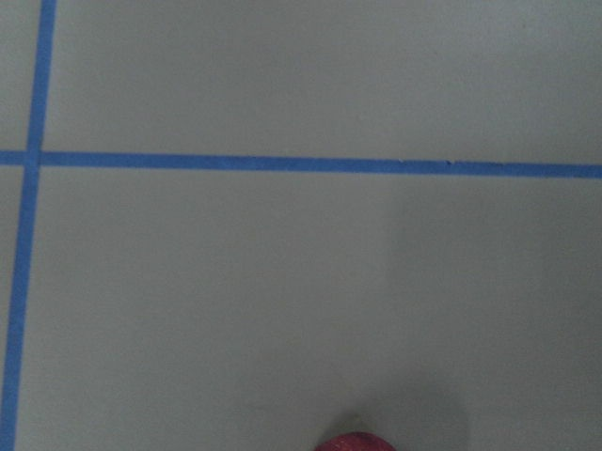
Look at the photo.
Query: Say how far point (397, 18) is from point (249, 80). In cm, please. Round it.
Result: 11 centimeters
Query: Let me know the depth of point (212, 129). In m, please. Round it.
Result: 0.28 meters
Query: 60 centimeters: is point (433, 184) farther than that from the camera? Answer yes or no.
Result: no
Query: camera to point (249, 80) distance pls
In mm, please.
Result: 284 millimeters
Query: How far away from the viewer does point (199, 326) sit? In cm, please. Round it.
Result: 27 centimeters
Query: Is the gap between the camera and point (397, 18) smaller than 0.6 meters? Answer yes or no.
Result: yes
